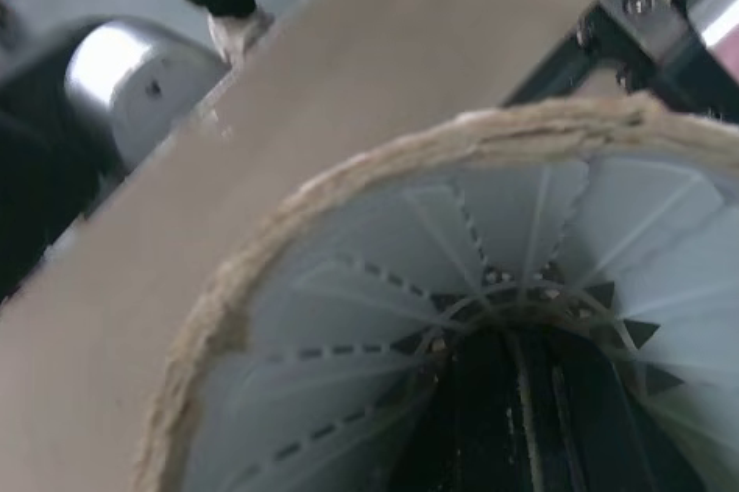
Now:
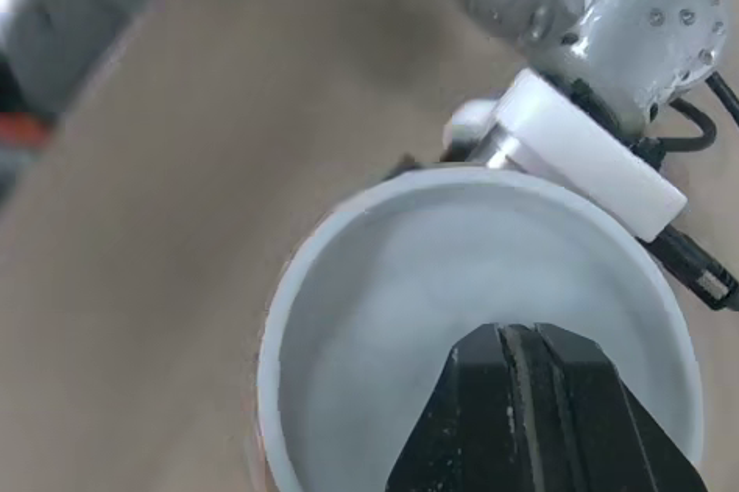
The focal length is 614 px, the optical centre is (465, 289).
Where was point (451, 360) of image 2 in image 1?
on the gripper
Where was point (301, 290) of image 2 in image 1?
moved
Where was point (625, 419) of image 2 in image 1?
on the gripper
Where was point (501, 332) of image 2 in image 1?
on the gripper
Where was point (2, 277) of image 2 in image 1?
out of view
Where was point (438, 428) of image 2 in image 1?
on the gripper
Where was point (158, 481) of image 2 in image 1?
out of view
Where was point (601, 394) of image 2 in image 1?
on the gripper
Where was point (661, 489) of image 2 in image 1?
on the gripper
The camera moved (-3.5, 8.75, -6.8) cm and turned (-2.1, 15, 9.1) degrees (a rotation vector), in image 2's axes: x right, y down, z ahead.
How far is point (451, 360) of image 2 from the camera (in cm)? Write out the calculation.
In image 1: it moves with the camera, so can't triangulate
Depth: about 8.1 cm
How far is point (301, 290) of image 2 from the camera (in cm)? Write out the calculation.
In image 1: it moved, so can't triangulate
Depth: about 8.9 cm
